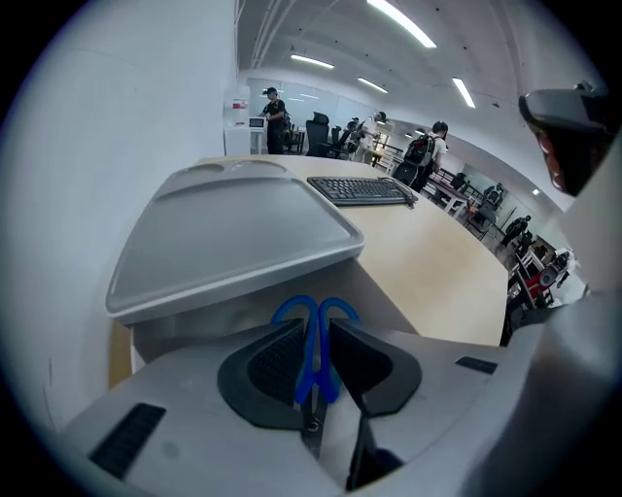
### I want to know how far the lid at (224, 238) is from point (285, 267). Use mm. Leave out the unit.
52

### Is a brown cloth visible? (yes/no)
no

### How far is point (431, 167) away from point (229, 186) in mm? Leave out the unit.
2107

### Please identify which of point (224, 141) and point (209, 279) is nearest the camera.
point (209, 279)

